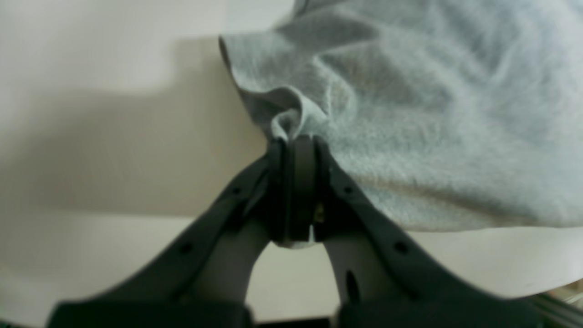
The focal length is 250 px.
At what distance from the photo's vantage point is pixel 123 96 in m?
0.168

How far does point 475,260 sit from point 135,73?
31.6 cm

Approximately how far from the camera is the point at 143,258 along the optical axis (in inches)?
6.54

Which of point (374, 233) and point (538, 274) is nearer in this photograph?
point (374, 233)

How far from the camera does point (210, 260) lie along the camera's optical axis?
6.1cm

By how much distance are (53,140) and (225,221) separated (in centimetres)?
16.6

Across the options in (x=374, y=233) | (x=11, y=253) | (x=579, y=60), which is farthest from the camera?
(x=579, y=60)

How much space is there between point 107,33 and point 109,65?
0.022 m

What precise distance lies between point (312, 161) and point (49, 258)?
18.2 cm

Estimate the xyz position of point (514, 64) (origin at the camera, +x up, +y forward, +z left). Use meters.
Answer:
(0.086, 0.204, -0.183)

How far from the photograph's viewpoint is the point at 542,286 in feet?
0.773

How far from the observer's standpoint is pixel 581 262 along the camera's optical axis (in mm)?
243

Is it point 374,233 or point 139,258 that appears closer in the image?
point 374,233

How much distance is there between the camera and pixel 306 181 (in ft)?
0.307

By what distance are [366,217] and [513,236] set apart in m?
0.244

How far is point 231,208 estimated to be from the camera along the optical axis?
7.6 cm

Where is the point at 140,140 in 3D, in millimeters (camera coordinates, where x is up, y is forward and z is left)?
(17, 166, 105)

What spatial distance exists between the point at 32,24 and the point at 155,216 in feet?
0.495

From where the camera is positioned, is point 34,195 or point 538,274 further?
point 538,274

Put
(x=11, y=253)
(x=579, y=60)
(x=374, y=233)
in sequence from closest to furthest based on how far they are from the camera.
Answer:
1. (x=374, y=233)
2. (x=11, y=253)
3. (x=579, y=60)

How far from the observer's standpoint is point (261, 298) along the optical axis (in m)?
0.192

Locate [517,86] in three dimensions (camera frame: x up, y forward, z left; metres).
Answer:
(0.067, 0.204, -0.185)

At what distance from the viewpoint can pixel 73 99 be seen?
16.2 cm
